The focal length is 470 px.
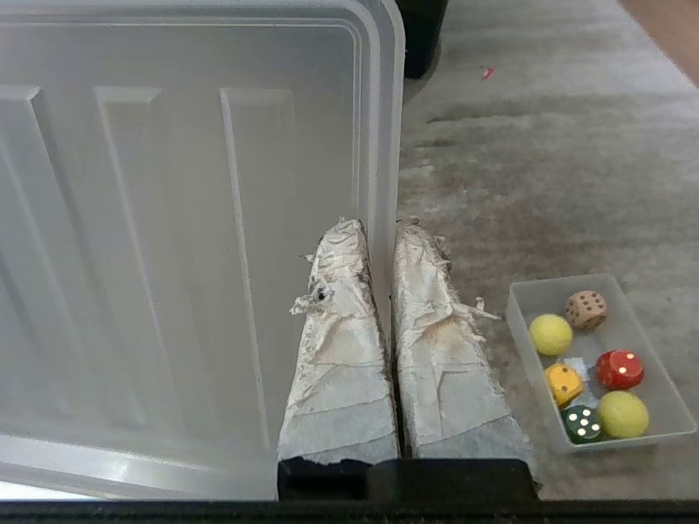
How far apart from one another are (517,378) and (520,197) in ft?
1.367

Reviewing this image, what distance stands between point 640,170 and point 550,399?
0.660 metres

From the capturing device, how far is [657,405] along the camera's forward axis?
0.680 meters

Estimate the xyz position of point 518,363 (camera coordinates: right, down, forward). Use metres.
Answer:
(0.277, 0.167, 0.775)

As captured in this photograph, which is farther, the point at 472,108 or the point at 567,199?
the point at 472,108

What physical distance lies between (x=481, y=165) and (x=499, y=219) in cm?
16.7

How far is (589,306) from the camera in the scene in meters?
0.774

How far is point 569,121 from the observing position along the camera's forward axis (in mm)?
1161

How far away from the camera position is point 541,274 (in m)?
0.882

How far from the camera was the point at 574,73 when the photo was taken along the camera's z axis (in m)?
1.298

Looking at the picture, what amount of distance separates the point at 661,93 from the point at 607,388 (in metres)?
0.908

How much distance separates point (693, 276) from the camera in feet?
2.872

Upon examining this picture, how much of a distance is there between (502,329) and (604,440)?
0.728ft

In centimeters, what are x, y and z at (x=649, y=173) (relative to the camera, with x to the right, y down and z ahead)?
(66.0, -19.5, 104.6)

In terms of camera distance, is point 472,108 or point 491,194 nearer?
point 491,194

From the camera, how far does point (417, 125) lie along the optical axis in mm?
1168

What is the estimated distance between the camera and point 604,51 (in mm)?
1364

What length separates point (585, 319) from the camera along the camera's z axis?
0.771m

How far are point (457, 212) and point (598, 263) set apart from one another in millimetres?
281

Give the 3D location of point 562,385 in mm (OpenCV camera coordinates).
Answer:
(311, 181, 691)

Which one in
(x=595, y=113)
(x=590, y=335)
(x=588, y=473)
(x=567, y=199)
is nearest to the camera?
(x=588, y=473)

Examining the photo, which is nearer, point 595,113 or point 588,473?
point 588,473

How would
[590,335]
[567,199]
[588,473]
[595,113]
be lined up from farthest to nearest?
[595,113] > [567,199] > [590,335] > [588,473]
